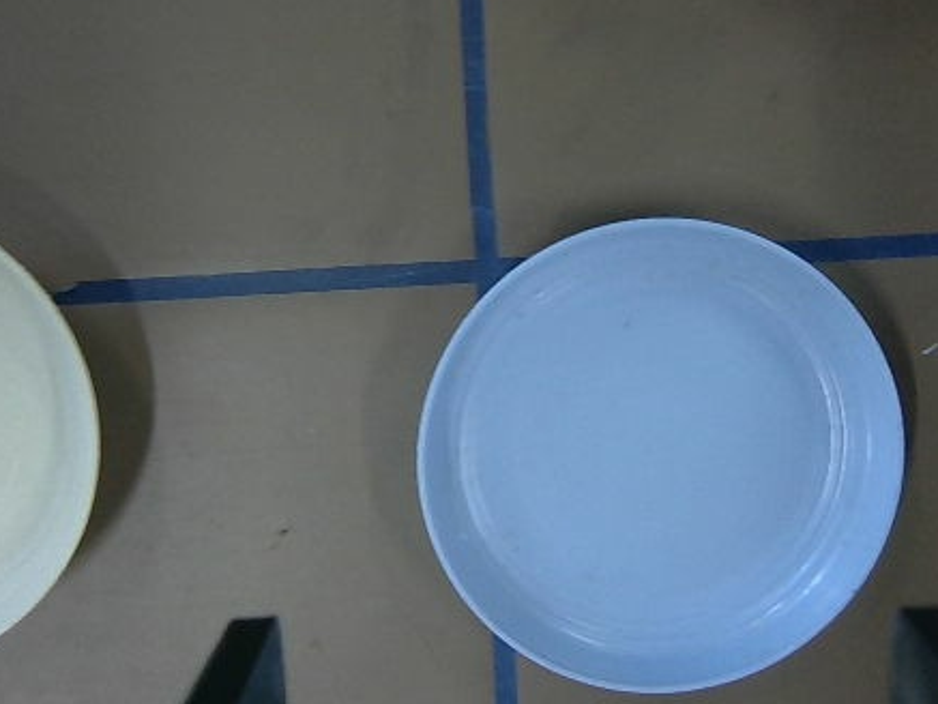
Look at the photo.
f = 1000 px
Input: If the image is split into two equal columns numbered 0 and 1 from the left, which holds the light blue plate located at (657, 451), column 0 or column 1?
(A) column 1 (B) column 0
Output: A
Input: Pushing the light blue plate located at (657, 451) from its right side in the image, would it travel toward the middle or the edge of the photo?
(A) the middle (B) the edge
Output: A
